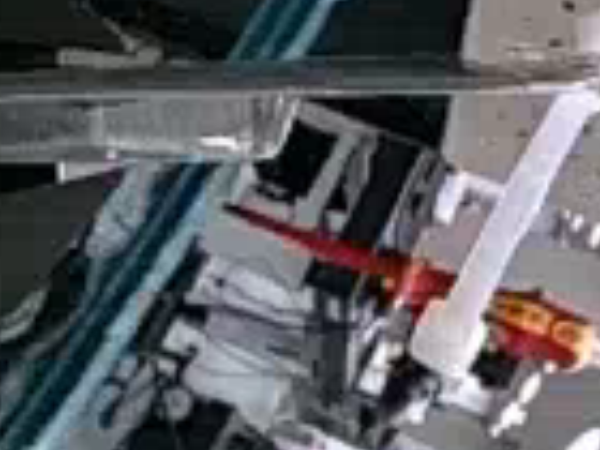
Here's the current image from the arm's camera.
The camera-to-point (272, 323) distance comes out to 9.1ft.
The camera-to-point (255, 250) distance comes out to 8.1ft.
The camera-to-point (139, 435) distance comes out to 12.9ft.
